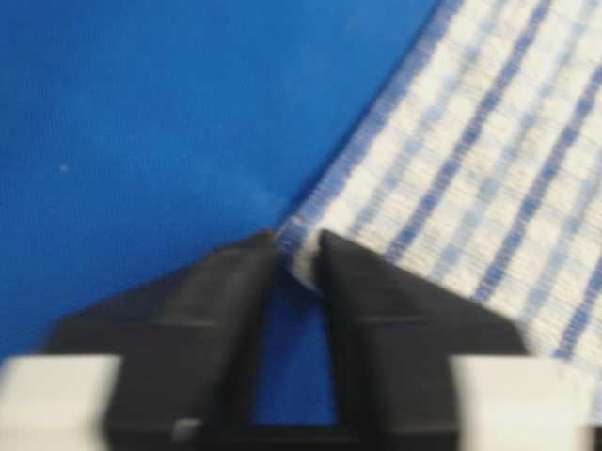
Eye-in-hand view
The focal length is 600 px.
Give me the depth of the spot at (136, 254). -> 0.170 meters.
Report the depth value at the blue towel at (470, 160). -> 0.183 meters.
please estimate depth for the spot at (290, 79) -> 0.188 meters.
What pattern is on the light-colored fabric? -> Blue stripes
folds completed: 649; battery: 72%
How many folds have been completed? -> 649 folds
At what distance from the camera does the spot at (281, 251) appear? -> 0.177 meters.
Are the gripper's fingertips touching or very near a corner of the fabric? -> Yes
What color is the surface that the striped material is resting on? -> Blue
